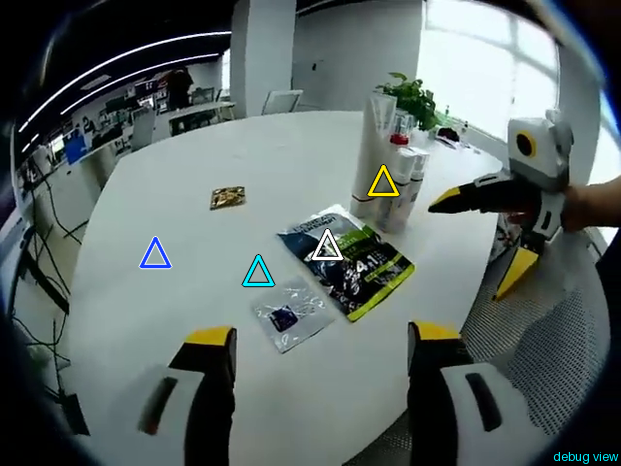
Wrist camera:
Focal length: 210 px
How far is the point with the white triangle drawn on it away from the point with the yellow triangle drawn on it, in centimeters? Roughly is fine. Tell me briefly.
Around 12 centimetres, point to point.
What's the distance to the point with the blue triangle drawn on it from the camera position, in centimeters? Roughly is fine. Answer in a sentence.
It's about 23 centimetres away.
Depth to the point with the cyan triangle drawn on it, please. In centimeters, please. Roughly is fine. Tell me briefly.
23 centimetres or so.
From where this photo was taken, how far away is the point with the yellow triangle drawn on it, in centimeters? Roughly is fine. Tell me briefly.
Roughly 27 centimetres.
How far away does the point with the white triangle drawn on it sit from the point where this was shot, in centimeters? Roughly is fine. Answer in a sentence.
The camera is 26 centimetres from the point with the white triangle drawn on it.
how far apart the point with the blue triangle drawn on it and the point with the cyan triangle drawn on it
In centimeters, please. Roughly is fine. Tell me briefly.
Straight line: 17 centimetres.
